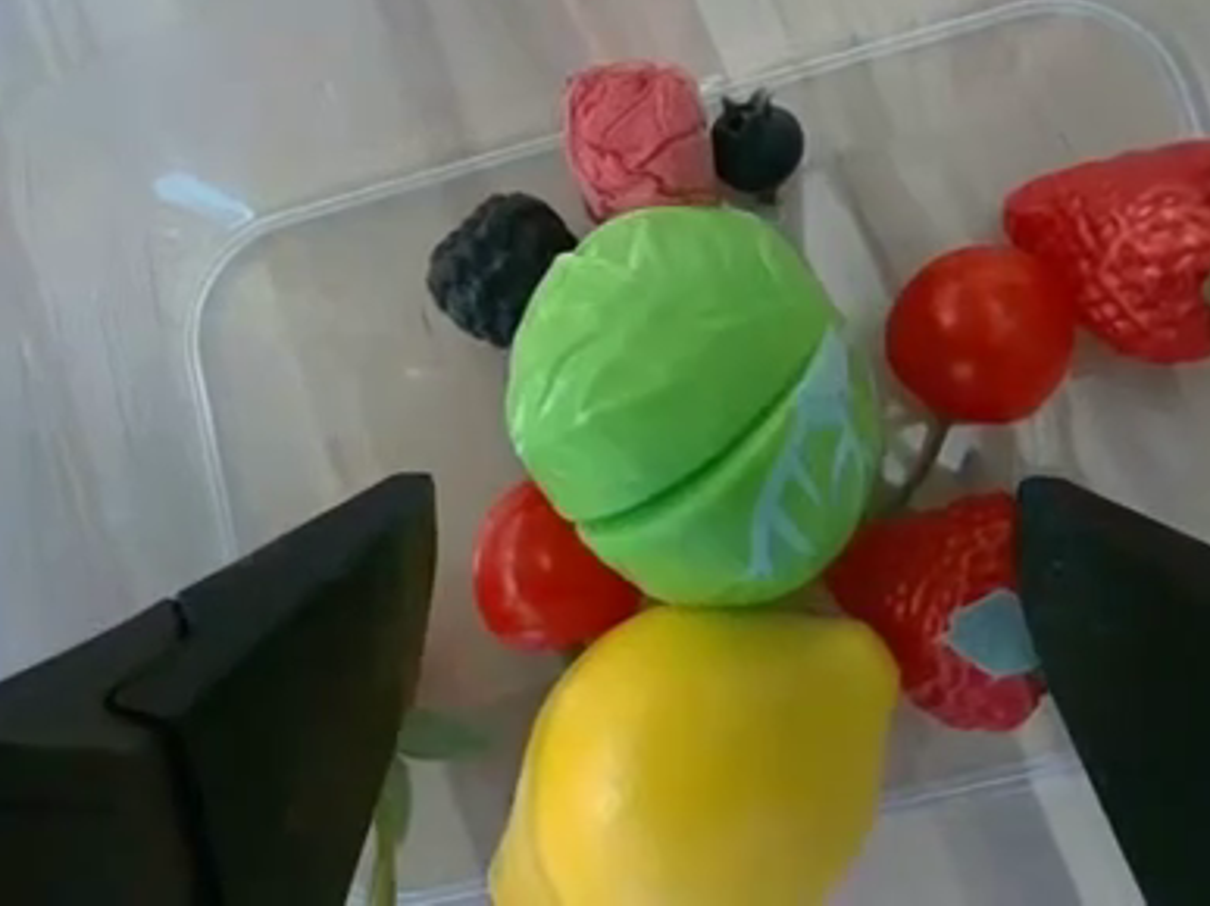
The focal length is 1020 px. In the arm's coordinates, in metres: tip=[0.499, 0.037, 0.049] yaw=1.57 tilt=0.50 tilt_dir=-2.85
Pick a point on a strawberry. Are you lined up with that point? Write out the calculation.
Strawberry: at (920, 579)
Spot straight below the gripper: (752, 527)
Offset right in the picture ~ 0.021 m
Offset up in the picture ~ -0.007 m
Picture right, in the arm's axes = (cos(yaw), sin(yaw)) = (cos(1.57), sin(1.57)) = (0.001, 1.000)
Picture up, in the arm's axes = (-sin(yaw), cos(yaw)) = (-1.000, 0.001)
Move = offset right * picture right + offset up * picture up = 0.021 * (0.001, 1.000) + (-0.007) * (-1.000, 0.001) = (0.007, 0.021) m
New position = tip + move = (0.499, 0.037) + (0.007, 0.021) = (0.506, 0.058) m
Length of the move = sqrt(0.007**2 + 0.021**2) = 0.022 m
Lined up (within 0.02 m)? 0.022 >= 0.02, so no
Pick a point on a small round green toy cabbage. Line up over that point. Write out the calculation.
Small round green toy cabbage: at (692, 392)
Spot straight below the gripper: (752, 527)
Offset right in the picture ~ -0.006 m
Offset up in the picture ~ 0.015 m
Picture right, in the arm's axes = (cos(yaw), sin(yaw)) = (cos(1.57), sin(1.57)) = (0.001, 1.000)
Picture up, in the arm's axes = (-sin(yaw), cos(yaw)) = (-1.000, 0.001)
Move = offset right * picture right + offset up * picture up = -0.006 * (0.001, 1.000) + 0.015 * (-1.000, 0.001) = (-0.015, -0.006) m
New position = tip + move = (0.499, 0.037) + (-0.015, -0.006) = (0.484, 0.031) m
Length of the move = sqrt((-0.015)**2 + (-0.006)**2) = 0.016 m
Lined up before the move (within 0.02 m)? 0.016 < 0.02, so yes
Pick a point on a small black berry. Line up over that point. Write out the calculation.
Small black berry: at (498, 251)
Spot straight below the gripper: (752, 527)
Offset right in the picture ~ -0.036 m
Offset up in the picture ~ 0.038 m
Picture right, in the arm's axes = (cos(yaw), sin(yaw)) = (cos(1.57), sin(1.57)) = (0.001, 1.000)
Picture up, in the arm's axes = (-sin(yaw), cos(yaw)) = (-1.000, 0.001)
Move = offset right * picture right + offset up * picture up = -0.036 * (0.001, 1.000) + 0.038 * (-1.000, 0.001) = (-0.038, -0.036) m
New position = tip + move = (0.499, 0.037) + (-0.038, -0.036) = (0.461, 0.001) m
Length of the move = sqrt((-0.038)**2 + (-0.036)**2) = 0.052 m
Lined up before the move (within 0.02 m)? 0.052 >= 0.02, so no
